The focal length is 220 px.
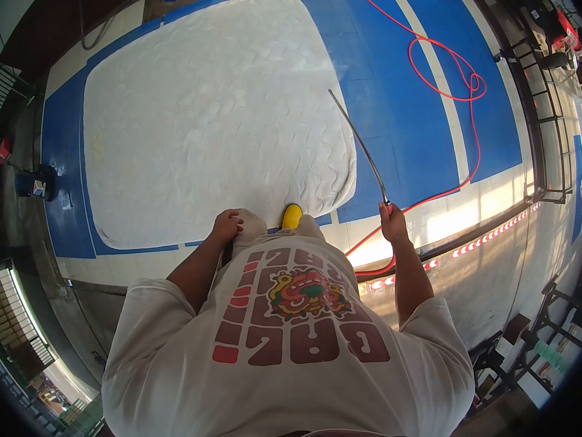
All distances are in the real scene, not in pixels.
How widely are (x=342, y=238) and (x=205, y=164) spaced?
3.118ft

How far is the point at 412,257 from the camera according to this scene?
489mm

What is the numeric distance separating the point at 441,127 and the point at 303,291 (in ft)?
4.906

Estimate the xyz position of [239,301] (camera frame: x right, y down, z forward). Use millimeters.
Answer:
(-70, 118, 294)

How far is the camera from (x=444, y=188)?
4.098 ft

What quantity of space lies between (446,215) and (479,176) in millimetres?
441

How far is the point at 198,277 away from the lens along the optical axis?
1.390 feet

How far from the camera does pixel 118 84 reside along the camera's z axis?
1083 millimetres

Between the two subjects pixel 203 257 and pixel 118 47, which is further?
pixel 118 47

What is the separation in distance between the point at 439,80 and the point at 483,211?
3.536 ft

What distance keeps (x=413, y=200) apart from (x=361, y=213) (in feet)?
1.227

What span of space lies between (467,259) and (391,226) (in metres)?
1.393

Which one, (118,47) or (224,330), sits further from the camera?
(118,47)

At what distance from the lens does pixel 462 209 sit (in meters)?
1.296

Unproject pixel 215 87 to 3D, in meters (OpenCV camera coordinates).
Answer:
(-0.461, -0.791, 1.138)

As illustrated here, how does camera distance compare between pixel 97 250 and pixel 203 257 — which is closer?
pixel 203 257

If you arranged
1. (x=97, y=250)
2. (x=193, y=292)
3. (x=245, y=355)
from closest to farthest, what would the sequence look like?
(x=245, y=355) < (x=193, y=292) < (x=97, y=250)

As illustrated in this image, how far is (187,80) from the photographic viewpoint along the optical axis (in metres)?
1.123

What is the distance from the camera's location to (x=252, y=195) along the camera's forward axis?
4.162ft

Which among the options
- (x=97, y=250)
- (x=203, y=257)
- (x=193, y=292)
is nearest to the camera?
(x=193, y=292)

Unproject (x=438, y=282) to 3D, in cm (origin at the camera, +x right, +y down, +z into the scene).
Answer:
(111.4, 52.9, 138.5)

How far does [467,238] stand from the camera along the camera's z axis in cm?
132.9

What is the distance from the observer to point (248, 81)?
45.10 inches
